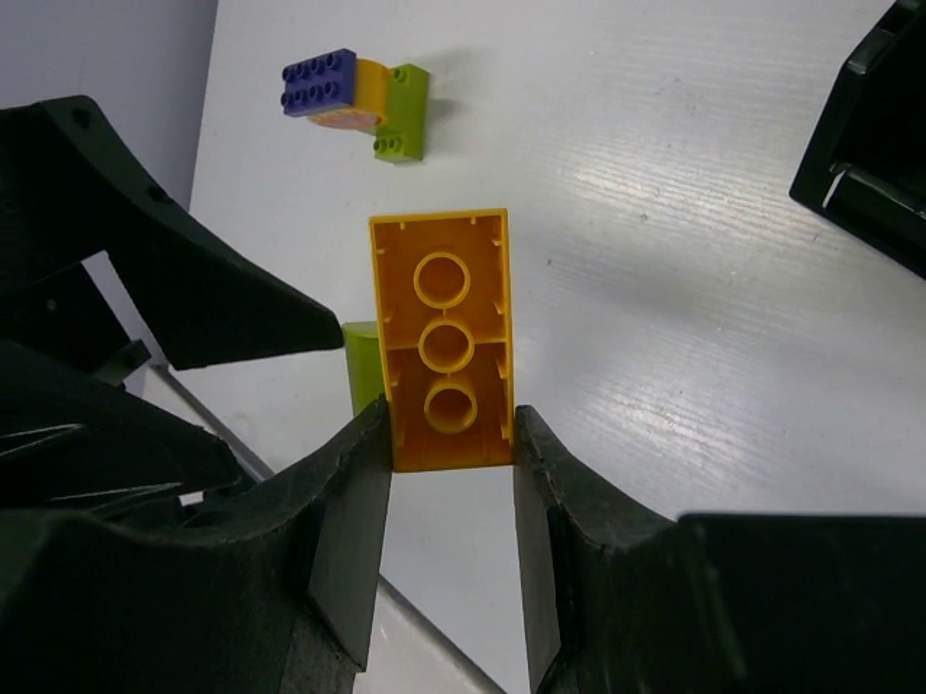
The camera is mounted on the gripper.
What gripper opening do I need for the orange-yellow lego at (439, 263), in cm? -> Around 3.1 cm across.
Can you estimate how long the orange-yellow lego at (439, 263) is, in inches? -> It's 2.4 in long.
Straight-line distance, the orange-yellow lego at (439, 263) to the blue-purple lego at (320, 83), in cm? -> They're about 27.1 cm apart.
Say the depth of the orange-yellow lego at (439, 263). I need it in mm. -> Looks like 133 mm.
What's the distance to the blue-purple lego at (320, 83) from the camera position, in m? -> About 0.348 m from the camera.
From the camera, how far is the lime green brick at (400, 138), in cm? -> That's 39.9 cm.
